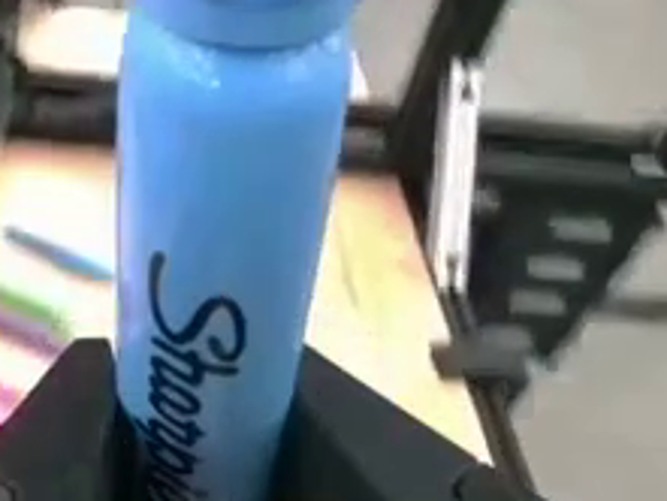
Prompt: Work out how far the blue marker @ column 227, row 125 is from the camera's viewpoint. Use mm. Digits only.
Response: 67

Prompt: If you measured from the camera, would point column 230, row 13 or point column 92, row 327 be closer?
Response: point column 230, row 13

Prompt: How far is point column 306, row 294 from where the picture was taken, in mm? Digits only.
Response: 82

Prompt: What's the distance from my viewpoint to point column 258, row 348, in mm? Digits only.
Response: 81

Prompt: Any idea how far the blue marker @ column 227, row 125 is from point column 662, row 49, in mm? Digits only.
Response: 3055

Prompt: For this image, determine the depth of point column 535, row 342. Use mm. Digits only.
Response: 908

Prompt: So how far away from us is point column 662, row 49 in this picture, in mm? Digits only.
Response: 2939

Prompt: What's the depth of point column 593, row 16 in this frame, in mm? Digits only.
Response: 2988

